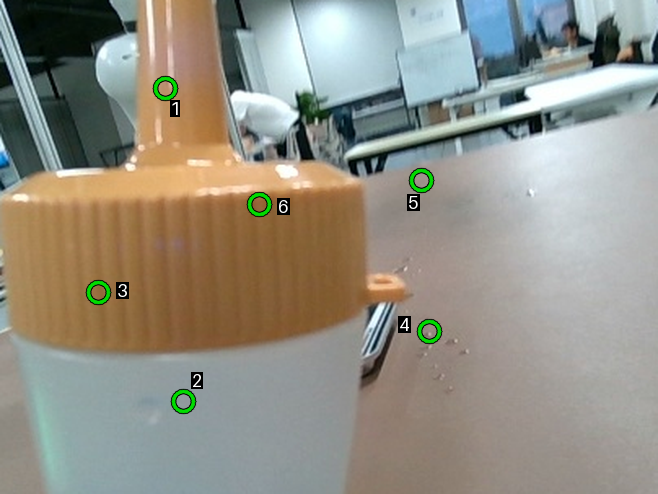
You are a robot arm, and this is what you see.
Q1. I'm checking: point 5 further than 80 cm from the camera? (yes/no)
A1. Yes

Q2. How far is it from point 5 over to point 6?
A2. Roughly 133.0 cm in a straight line.

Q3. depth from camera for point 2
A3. Close to 7.4 cm.

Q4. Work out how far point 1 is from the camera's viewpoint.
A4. It's about 9.0 cm away.

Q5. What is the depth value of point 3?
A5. Roughly 7.3 cm.

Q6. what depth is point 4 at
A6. 53.8 cm or so.

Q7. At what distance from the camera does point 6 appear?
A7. Roughly 7.5 cm from the viewpoint.

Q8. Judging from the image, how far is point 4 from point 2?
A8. The distance is about 47.8 cm.

